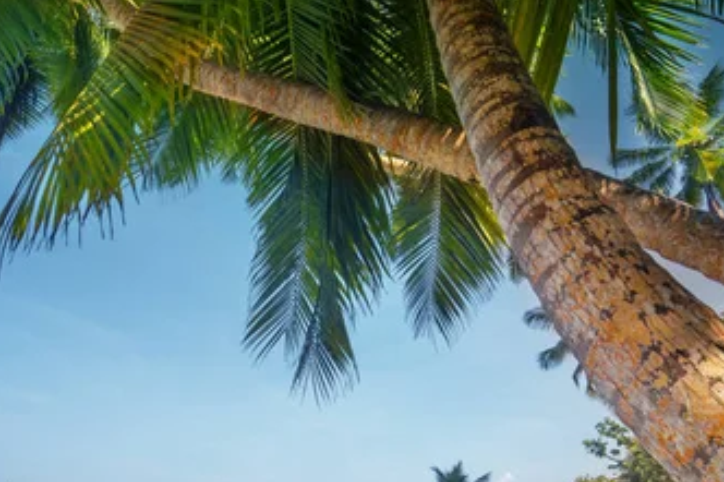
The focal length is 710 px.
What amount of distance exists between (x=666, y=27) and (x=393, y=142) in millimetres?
2111

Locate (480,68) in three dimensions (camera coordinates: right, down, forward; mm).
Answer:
(381, -560, 2334)

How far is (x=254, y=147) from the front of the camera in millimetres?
5607

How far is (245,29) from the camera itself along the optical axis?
3.37m

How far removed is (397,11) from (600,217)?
3210mm

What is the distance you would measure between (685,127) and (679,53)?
1478 mm

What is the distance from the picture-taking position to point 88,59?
6.07 metres

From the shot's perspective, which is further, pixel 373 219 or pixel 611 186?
pixel 373 219

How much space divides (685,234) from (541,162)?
1405 millimetres

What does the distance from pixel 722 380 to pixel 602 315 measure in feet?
0.97

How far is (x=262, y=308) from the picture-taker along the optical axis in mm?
6017

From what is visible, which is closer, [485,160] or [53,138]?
[485,160]

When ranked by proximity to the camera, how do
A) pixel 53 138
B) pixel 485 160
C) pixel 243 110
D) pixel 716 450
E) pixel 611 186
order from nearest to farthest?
pixel 716 450 → pixel 485 160 → pixel 53 138 → pixel 611 186 → pixel 243 110

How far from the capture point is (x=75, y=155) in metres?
2.59

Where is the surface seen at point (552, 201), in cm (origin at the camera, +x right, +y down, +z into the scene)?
(47, -10, 179)

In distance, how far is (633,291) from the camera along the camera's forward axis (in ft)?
4.86

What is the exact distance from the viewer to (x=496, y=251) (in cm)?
577

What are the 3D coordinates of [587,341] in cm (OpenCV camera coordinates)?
(46, 21, 150)

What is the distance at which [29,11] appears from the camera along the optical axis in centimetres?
308

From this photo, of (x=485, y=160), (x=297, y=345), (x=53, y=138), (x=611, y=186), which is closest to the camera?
(x=485, y=160)

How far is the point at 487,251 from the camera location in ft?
18.6

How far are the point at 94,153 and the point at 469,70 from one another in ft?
4.69

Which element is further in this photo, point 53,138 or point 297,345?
point 297,345
